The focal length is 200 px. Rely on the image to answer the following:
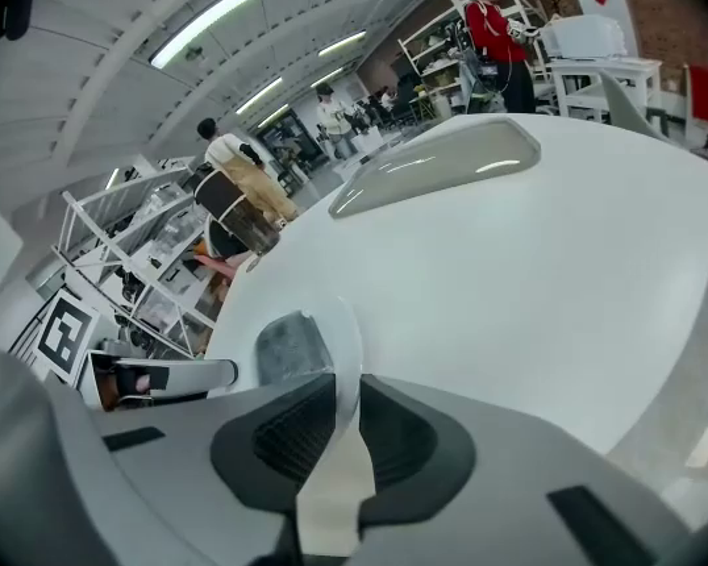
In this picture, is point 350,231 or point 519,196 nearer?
point 519,196

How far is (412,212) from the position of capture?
0.247 m

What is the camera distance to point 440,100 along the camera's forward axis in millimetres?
2887

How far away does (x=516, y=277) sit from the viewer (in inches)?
4.94

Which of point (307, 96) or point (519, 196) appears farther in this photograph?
point (307, 96)

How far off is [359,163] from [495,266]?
2600 mm

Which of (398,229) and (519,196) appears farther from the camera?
(398,229)

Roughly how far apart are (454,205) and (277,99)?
627.4cm

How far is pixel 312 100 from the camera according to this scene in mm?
3986

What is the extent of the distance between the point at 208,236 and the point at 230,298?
4.615 feet

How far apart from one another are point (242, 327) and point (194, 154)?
5.699m

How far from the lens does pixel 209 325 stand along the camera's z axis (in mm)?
1398

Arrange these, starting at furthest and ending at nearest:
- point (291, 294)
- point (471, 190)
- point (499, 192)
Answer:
point (291, 294) → point (471, 190) → point (499, 192)

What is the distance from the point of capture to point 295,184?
17.356ft

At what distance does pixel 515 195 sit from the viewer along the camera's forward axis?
0.549ft

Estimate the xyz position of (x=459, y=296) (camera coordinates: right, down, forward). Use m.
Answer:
(0.082, 0.011, 0.144)

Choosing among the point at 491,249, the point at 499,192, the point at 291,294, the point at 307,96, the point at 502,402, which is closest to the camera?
the point at 502,402

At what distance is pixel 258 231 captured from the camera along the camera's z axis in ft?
1.442

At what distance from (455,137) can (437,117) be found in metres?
4.510

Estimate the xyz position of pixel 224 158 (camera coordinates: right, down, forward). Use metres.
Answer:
(-1.285, -1.232, 1.558)

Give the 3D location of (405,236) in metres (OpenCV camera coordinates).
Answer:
(0.061, -0.054, 0.224)

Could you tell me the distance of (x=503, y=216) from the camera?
6.39 inches

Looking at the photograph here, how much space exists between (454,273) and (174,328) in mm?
2273
